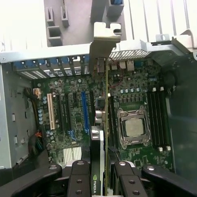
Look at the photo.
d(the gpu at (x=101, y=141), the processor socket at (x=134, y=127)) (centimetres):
29
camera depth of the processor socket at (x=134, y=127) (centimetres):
40
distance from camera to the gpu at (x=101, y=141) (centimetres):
13
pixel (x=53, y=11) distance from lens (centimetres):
41
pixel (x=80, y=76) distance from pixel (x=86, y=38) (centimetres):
11
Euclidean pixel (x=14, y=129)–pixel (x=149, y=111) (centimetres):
31
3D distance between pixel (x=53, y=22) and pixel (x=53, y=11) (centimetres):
4
